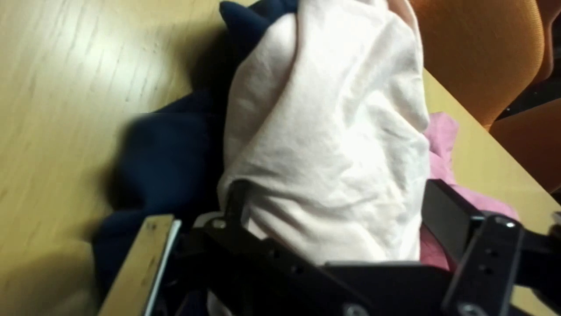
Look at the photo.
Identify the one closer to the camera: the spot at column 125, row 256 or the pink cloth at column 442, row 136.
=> The closer one is the spot at column 125, row 256.
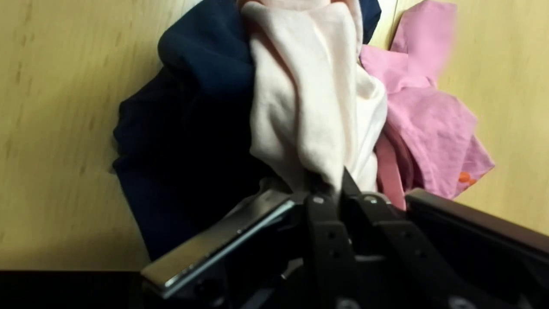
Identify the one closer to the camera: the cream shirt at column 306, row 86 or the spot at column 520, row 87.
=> The closer one is the cream shirt at column 306, row 86.
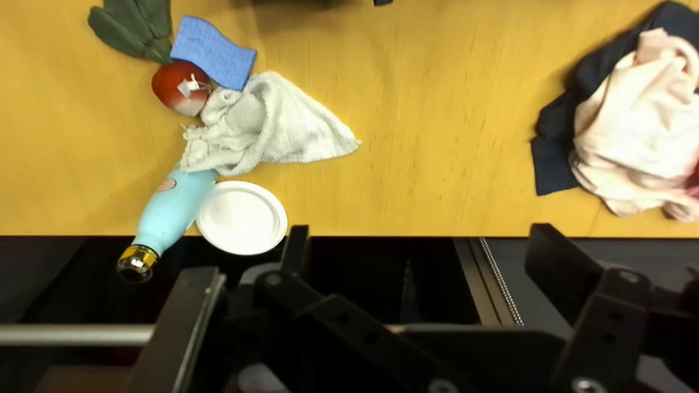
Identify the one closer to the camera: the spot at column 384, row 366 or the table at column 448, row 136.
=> The closer one is the spot at column 384, row 366.
